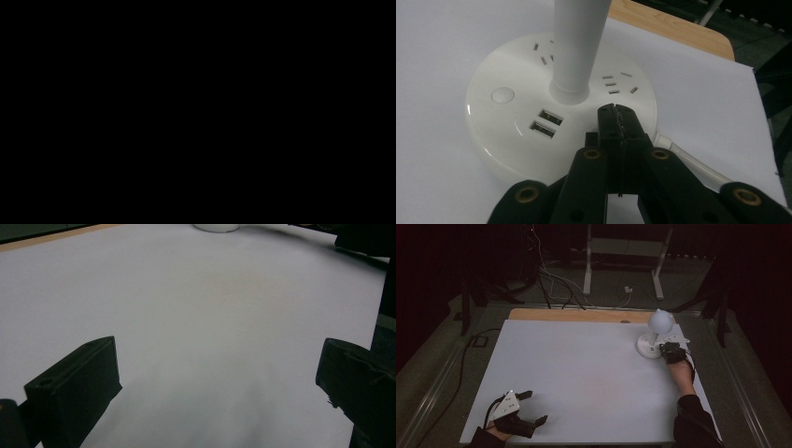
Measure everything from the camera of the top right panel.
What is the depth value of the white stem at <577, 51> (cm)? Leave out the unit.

9.1

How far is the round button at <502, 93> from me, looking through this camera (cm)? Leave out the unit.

11.5

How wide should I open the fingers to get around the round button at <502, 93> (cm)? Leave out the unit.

1.2

